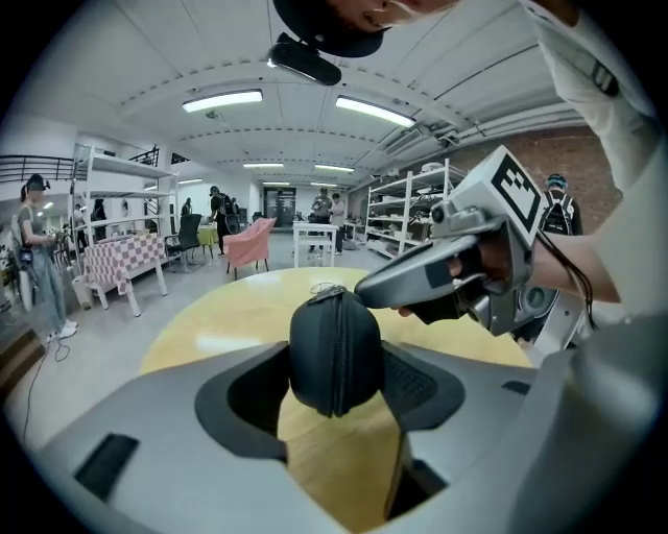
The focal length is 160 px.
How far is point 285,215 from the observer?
5.828 meters

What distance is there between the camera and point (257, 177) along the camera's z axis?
17.380 feet

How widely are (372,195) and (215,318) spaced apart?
529.5 centimetres

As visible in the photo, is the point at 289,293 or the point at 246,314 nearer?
the point at 246,314

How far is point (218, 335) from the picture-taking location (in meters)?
0.186

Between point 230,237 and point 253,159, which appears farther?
point 253,159

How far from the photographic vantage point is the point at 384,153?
331.9 centimetres

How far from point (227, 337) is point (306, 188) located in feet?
20.404

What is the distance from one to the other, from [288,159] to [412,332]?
19.584 feet

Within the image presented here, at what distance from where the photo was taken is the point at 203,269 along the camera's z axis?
2.365 meters

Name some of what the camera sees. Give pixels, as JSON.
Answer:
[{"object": "case", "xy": [335, 348]}]

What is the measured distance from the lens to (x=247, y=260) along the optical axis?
6.470 feet

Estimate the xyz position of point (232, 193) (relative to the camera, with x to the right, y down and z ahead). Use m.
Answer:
(-3.885, -2.751, 5.145)

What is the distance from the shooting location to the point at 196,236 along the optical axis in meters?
2.312

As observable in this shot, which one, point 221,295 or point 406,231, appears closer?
point 221,295

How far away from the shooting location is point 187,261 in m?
2.505

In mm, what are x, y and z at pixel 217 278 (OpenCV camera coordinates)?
(-1749, 217, 2065)

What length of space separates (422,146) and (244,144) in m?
4.292
